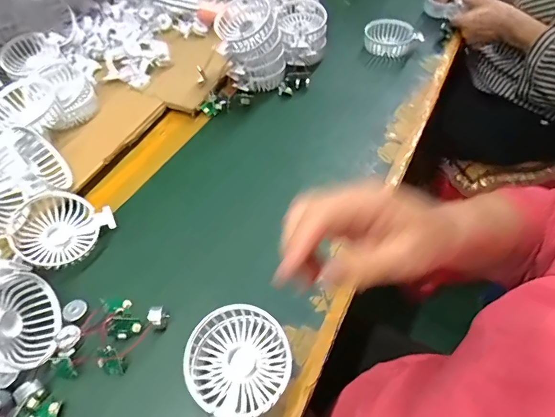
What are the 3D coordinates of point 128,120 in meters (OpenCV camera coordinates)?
(-0.231, -0.136, 0.584)

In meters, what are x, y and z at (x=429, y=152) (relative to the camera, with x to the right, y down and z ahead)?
(0.360, -0.133, 0.892)

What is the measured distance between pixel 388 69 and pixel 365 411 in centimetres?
58.0

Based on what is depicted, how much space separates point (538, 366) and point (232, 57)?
0.56 m

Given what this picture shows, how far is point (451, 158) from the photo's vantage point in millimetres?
868

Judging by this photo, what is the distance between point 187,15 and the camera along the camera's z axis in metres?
0.77

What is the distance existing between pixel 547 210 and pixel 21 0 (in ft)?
3.02

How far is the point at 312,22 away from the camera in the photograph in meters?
0.70

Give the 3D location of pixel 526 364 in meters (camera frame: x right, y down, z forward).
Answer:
(0.154, 0.096, 0.234)

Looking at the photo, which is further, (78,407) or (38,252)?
(38,252)

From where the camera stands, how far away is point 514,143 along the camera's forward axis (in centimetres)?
87.3

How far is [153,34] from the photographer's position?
730mm

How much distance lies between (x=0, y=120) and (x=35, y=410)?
1.260 feet

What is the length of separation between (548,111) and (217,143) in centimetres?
62.7

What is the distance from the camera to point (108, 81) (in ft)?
2.06

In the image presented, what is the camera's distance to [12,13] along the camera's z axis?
2.251 feet

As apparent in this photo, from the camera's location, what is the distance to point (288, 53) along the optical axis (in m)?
0.66

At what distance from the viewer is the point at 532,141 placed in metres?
0.84

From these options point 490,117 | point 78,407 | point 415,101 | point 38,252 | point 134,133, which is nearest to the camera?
point 78,407

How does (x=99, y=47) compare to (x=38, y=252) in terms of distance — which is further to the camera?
(x=99, y=47)

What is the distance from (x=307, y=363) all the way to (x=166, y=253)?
34.6 centimetres

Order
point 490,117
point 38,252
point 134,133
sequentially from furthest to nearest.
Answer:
point 490,117, point 134,133, point 38,252

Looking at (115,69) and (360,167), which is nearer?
(360,167)
